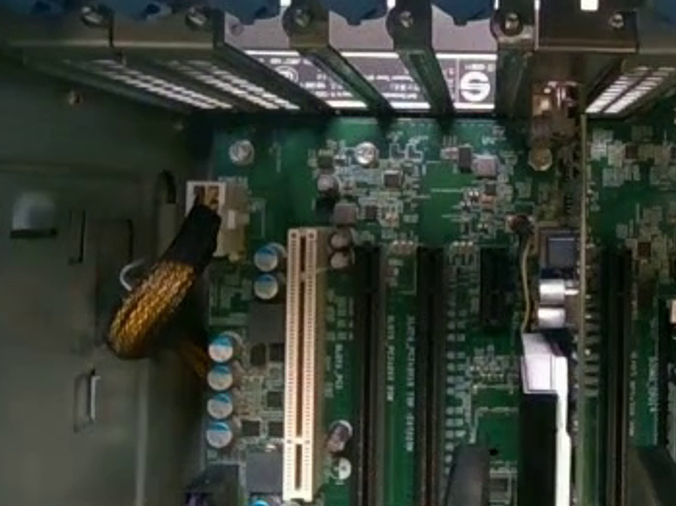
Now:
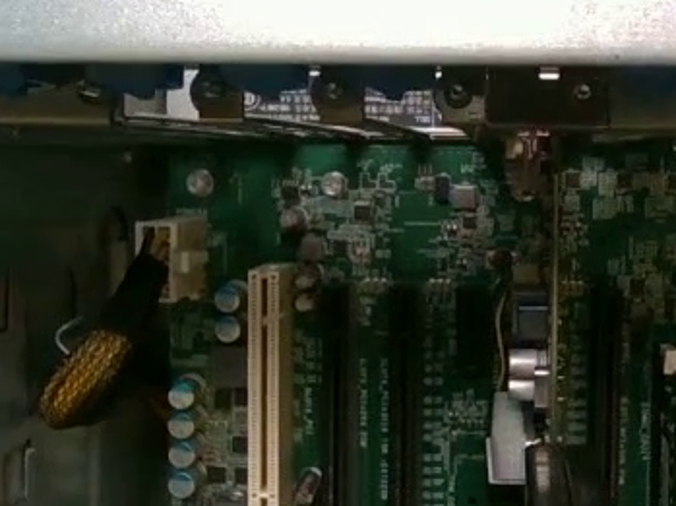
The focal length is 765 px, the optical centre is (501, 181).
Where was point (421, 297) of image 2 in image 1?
[445, 259]
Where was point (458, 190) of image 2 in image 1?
[480, 160]
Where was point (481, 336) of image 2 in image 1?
[502, 293]
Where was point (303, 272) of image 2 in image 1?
[337, 233]
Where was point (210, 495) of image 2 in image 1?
[244, 447]
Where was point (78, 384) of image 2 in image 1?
[148, 309]
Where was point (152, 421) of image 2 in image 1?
[189, 378]
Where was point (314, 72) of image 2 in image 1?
[392, 2]
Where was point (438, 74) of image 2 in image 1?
[496, 5]
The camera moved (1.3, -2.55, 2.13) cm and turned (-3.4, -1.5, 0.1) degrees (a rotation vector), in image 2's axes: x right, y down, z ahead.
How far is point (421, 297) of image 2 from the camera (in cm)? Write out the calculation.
Match in image 1: (445, 259)
Lens distortion: small
Corrected for the turn = (445, 259) rotated by (3.4, 1.5, -0.1) degrees = (465, 213)
Disparity in y = 213 - 297 = -84 px
Pixels from centre = 213 - 181 = 32 px
Depth = (focal length * move down - pixels from centre * move ahead) / disparity = (765 * (-2.55) - 32 * 2.13) / (-84) = (-1950.75 - 68.16) / (-84) = -2018.91 / (-84) = 24.0 cm
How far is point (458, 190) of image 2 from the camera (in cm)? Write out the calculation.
Match in image 1: (480, 160)
Lens distortion: small
Corrected for the turn = (480, 160) rotated by (3.4, 1.5, -0.1) degrees = (500, 114)
Disparity in y = 114 - 190 = -76 px
Pixels from centre = 114 - 181 = -67 px
Depth = (focal length * move down - pixels from centre * move ahead) / disparity = (765 * (-2.55) - (-67) * 2.13) / (-76) = (-1950.75 - (-142.71)) / (-76) = -1808.04 / (-76) = 23.8 cm
